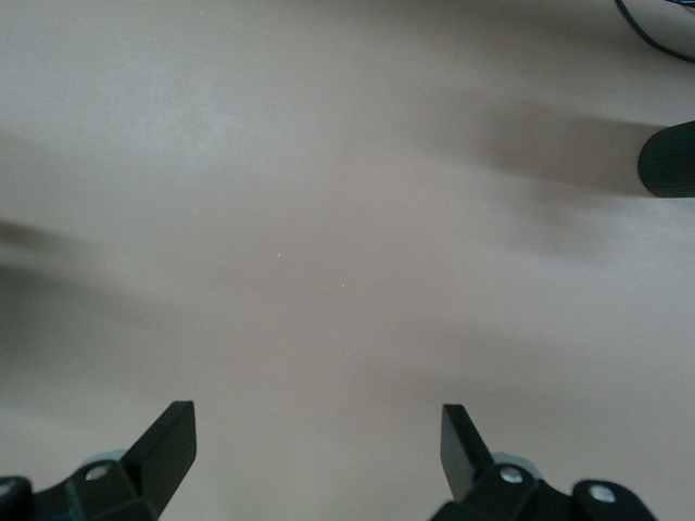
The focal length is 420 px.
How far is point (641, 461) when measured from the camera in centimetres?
62.6

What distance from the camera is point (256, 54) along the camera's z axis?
0.550 m

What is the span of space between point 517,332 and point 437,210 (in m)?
0.212

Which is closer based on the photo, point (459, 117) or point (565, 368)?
point (459, 117)

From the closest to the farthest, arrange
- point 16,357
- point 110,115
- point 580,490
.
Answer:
point 580,490 → point 110,115 → point 16,357

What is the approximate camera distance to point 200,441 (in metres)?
0.623

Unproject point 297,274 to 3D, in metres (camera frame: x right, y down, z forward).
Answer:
(-0.074, 0.017, 0.588)

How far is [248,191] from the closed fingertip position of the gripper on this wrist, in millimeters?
457

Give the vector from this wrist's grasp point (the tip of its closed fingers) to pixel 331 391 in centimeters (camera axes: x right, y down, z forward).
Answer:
(-1.6, 12.8, 44.8)

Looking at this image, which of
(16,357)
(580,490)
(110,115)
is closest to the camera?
(580,490)

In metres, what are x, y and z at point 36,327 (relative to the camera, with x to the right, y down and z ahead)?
(-0.452, 0.094, 0.599)

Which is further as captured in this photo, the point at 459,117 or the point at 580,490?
the point at 459,117

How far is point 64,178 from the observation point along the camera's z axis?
0.571 metres

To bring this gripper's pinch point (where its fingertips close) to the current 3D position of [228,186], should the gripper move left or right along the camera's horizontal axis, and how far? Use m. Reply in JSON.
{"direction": "left", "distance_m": 0.155}

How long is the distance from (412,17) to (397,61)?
57 millimetres

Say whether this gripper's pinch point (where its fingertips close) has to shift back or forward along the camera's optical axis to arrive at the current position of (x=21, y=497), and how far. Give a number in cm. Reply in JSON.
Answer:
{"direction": "back", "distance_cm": 6.7}

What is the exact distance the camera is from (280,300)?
0.594 m

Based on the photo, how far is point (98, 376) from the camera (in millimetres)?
609

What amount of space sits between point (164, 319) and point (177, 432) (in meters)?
0.508

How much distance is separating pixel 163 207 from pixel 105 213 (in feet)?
0.266

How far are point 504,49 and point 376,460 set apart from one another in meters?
0.606

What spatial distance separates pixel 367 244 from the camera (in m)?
0.583

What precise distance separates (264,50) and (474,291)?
0.432 metres

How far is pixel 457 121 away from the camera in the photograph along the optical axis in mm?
561

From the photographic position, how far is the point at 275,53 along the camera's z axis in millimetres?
549

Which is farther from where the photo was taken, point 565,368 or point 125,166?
point 565,368

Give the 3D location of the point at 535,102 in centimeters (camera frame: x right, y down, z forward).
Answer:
(24.8, -21.4, 55.8)
